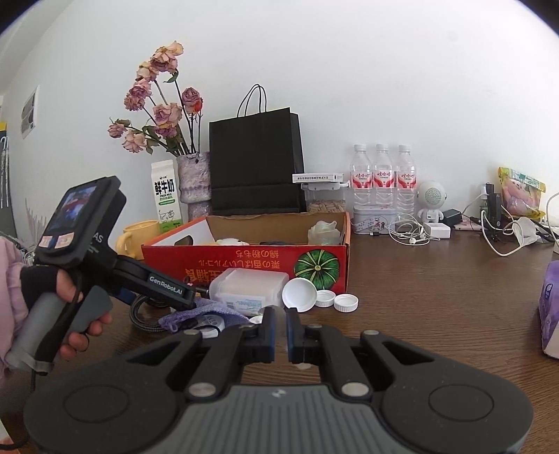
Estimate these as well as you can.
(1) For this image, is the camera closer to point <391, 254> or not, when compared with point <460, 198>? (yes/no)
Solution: yes
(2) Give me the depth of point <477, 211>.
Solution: 60.5 centimetres
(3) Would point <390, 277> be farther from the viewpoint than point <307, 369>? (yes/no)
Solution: yes
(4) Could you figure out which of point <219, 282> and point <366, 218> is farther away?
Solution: point <366, 218>
